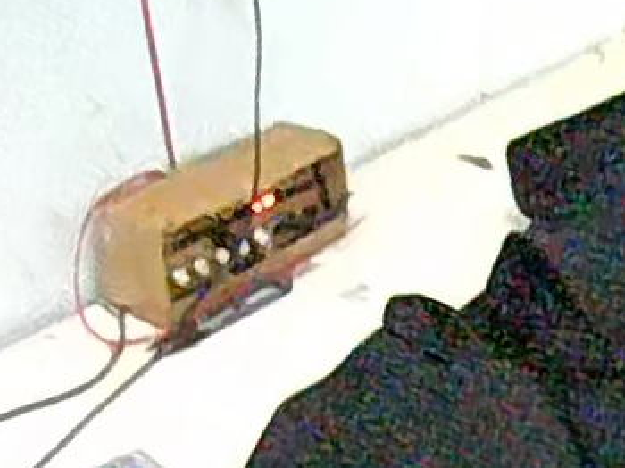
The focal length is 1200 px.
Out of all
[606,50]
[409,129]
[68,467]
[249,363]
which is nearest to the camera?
[68,467]

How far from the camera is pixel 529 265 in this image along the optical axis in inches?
26.08

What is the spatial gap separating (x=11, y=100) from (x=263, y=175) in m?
0.18

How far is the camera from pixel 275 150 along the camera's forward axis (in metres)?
0.84

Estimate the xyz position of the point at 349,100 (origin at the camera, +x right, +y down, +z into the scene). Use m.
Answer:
(0.029, -0.104, 0.939)

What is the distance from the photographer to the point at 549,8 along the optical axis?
1.15m

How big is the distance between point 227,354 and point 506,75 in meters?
0.47

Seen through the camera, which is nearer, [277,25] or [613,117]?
[613,117]

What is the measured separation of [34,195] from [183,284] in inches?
4.45

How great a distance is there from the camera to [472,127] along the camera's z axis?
1014 mm

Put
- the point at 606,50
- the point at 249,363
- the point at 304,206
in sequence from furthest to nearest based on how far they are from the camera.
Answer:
1. the point at 606,50
2. the point at 304,206
3. the point at 249,363

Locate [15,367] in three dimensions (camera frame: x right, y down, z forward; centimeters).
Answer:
(-19.0, 8.5, 77.3)

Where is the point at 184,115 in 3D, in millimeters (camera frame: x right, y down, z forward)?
(-92, -86, 872)

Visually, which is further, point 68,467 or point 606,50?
point 606,50

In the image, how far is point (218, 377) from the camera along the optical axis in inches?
28.91

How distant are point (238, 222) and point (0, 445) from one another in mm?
217

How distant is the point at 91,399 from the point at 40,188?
15.4cm

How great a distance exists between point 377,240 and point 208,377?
0.19 meters

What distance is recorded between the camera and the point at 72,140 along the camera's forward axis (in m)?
0.80

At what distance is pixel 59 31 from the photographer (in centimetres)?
76.0

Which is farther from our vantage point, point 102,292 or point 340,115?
point 340,115

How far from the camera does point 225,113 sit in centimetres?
90.3

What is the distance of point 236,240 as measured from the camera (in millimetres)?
806
